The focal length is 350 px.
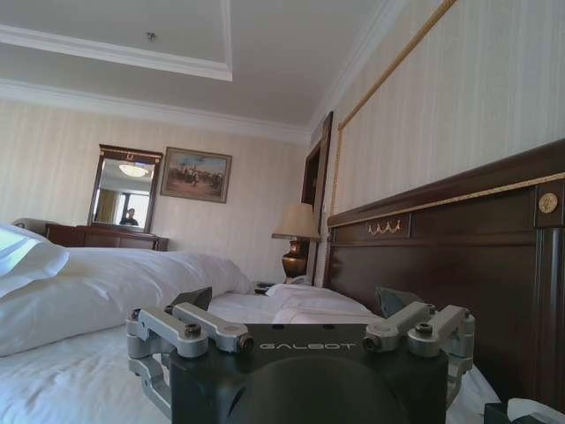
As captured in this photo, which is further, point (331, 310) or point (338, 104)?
point (338, 104)

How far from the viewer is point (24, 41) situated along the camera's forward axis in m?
3.074

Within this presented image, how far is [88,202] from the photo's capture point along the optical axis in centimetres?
393.7

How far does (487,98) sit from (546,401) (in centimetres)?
81.5

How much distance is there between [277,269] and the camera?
4115 millimetres

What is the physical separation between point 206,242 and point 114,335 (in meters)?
3.069

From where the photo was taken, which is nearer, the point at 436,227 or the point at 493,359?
the point at 493,359

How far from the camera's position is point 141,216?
13.050 ft

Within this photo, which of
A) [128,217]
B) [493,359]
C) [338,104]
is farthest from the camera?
[128,217]

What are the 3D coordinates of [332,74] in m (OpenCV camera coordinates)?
(0.469, -1.218, 3.009)

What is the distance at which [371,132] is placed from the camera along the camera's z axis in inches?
81.52

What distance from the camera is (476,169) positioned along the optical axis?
976 mm

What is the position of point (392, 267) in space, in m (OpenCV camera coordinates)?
(0.483, 0.225, 1.465)

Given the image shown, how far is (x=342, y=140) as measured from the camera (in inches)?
107.34

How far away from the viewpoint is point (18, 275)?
845mm

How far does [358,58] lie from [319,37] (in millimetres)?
331

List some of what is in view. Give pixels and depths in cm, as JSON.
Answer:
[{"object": "dark headboard", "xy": [441, 255], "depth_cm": 112.1}]

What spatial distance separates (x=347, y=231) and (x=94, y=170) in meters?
3.205
